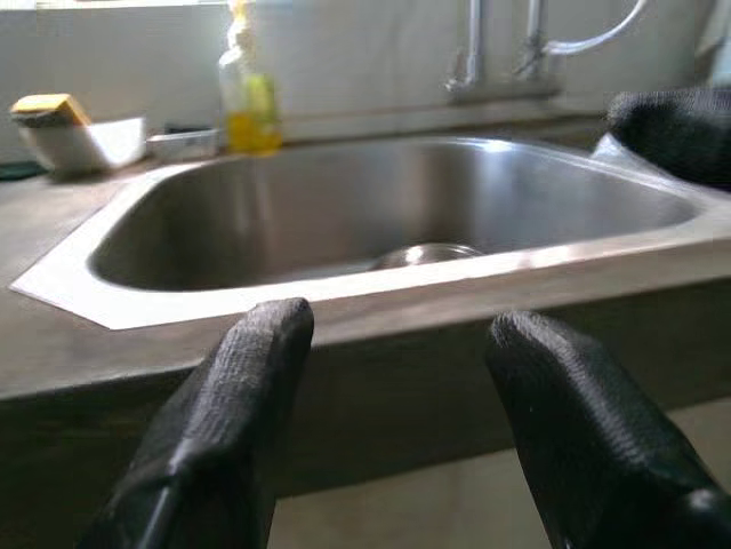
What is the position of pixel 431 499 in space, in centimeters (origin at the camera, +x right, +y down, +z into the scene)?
(3.4, 12.2, 25.5)

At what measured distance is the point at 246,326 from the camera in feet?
0.264

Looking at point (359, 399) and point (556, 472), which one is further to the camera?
point (359, 399)

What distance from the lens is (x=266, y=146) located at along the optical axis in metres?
0.632

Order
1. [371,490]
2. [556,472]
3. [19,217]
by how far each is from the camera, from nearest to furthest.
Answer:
[556,472] < [371,490] < [19,217]

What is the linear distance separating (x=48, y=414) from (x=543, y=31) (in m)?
0.667

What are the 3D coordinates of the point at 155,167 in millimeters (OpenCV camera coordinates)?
(-266, -136, 581)

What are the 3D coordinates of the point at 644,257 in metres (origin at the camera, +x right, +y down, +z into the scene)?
(0.137, -0.009, 0.230)

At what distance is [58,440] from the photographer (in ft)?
0.563

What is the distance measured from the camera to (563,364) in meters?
0.075

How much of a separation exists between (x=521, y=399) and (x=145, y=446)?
64mm

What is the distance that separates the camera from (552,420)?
2.97 inches

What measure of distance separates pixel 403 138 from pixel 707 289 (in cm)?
52.5

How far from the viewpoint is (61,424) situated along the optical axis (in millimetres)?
169

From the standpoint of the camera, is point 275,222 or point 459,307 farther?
point 275,222

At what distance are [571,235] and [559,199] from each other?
4.5 centimetres

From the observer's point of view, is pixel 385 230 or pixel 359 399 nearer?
pixel 359 399

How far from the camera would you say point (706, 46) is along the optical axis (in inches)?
29.78

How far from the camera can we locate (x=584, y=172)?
476mm

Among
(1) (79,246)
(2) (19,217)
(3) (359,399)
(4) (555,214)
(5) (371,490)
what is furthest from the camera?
(4) (555,214)

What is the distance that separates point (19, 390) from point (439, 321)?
15.4 centimetres

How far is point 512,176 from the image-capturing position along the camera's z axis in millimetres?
587

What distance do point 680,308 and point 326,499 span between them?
19.1cm
